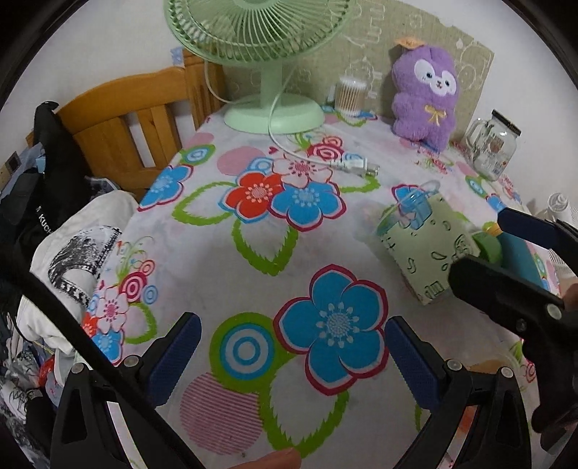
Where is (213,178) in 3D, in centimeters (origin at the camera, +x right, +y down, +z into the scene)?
(-9.0, -8.4, 23.4)

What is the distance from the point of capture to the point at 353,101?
0.34 metres

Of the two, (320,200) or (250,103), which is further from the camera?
(250,103)

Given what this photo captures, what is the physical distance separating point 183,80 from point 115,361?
48.7cm

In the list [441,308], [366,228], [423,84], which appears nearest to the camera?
[441,308]

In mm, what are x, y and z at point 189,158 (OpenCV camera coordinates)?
(-137, -125, 257)

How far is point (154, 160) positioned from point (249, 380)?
2.044 ft

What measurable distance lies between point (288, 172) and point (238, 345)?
0.19 meters

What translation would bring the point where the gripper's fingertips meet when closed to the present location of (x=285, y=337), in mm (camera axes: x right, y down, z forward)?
(-4, 25, 16)

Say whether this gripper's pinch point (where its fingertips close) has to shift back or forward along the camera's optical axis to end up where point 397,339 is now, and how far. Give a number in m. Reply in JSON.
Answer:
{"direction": "back", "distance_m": 0.037}

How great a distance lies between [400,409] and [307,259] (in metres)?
0.14

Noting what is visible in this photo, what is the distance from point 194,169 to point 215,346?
0.686ft

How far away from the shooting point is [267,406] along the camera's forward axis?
11.9 cm

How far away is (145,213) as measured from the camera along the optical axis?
20.3 centimetres

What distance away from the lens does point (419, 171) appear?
0.897ft

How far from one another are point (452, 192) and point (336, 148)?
18.7cm

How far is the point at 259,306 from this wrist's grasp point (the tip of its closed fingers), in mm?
36

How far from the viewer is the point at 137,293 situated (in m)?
0.15

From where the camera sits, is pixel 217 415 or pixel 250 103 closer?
pixel 217 415

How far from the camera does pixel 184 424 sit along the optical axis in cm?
10.4

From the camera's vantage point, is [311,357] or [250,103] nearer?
[311,357]

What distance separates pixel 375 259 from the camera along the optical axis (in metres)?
0.18

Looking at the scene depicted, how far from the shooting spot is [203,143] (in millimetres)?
279

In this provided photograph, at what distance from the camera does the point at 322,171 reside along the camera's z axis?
248 mm

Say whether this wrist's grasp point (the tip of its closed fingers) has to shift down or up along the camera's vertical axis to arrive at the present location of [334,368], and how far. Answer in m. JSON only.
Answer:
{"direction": "down", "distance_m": 0.045}

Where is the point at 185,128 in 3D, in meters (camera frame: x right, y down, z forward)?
(-0.263, -0.307, 0.444)

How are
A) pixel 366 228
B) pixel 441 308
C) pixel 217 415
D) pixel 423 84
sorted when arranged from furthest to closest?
pixel 423 84 → pixel 366 228 → pixel 441 308 → pixel 217 415
